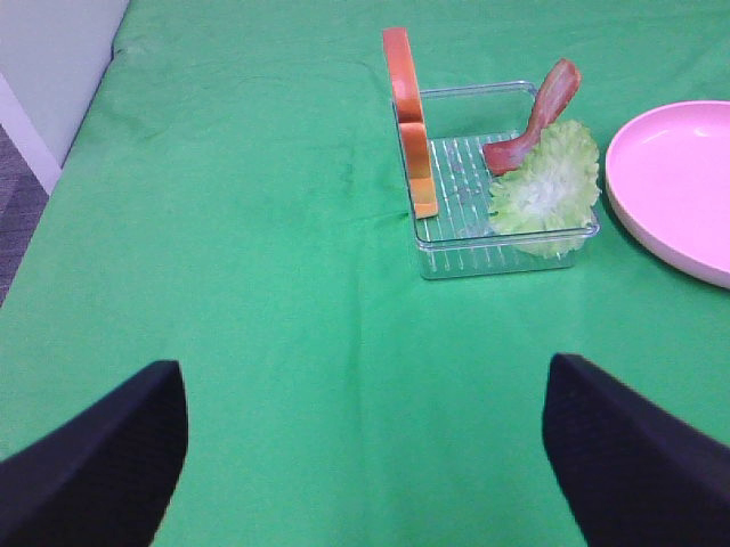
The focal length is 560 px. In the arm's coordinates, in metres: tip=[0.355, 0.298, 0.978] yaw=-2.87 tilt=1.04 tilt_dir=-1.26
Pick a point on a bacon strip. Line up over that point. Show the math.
Bacon strip: pixel (536, 114)
Going straight down, the gripper lands: below the picture
Error right in the picture ≈ 0.147 m
Error up in the picture ≈ 0.353 m
Picture right, in the arm's axes = (cos(yaw), sin(yaw)) = (cos(-2.87), sin(-2.87)) = (-0.963, -0.268)
Picture up, in the arm's axes = (-sin(yaw), cos(yaw)) = (0.268, -0.963)
Move = error right × picture right + error up × picture up = 0.147 × (-0.963, -0.268) + 0.353 × (0.268, -0.963) = (-0.047, -0.379) m
New position = tip + move = (0.355, 0.298) + (-0.047, -0.379) = (0.308, -0.081) m
Length of the move = √((-0.047)² + (-0.379)²) = 0.382 m
Lined up before the move (within 0.02 m)? 0.382 ≥ 0.02, so no
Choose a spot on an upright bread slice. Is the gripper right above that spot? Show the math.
Upright bread slice: pixel (408, 125)
Going straight down, the gripper lands: below the picture
Error right in the picture ≈ 0.030 m
Error up in the picture ≈ 0.281 m
Picture right, in the arm's axes = (cos(yaw), sin(yaw)) = (cos(-2.87), sin(-2.87)) = (-0.963, -0.268)
Picture up, in the arm's axes = (-sin(yaw), cos(yaw)) = (0.268, -0.963)
Move = error right × picture right + error up × picture up = 0.030 × (-0.963, -0.268) + 0.281 × (0.268, -0.963) = (0.046, -0.279) m
New position = tip + move = (0.355, 0.298) + (0.046, -0.279) = (0.401, 0.019) m
Length of the move = √(0.046² + (-0.279)²) = 0.283 m
Lined up (within 0.02 m)? 0.283 ≥ 0.02, so no
